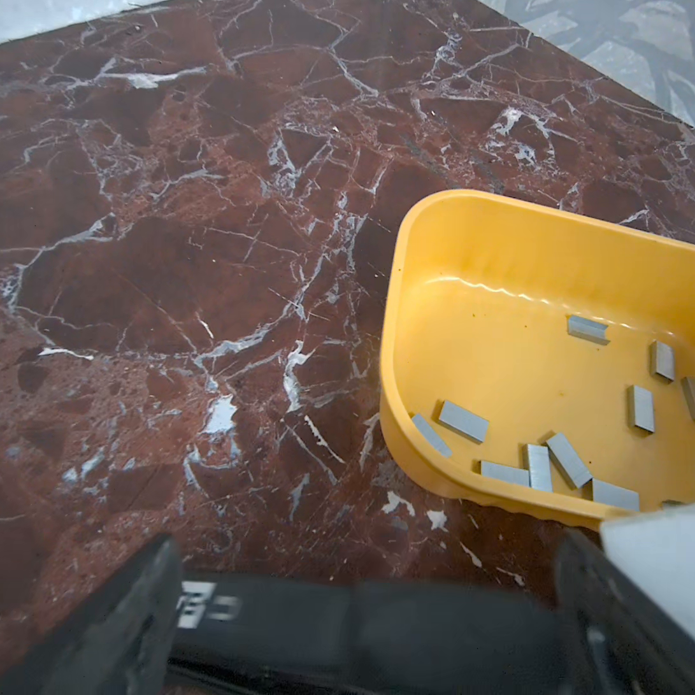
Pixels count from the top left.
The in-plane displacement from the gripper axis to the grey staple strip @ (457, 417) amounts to 0.052 metres right and 0.070 metres down.
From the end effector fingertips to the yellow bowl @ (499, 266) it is 0.228 metres.
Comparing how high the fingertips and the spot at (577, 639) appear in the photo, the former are higher.
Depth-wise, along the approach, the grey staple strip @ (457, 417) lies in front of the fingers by 0.128 metres.
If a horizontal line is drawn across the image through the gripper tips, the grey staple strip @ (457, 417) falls above it.
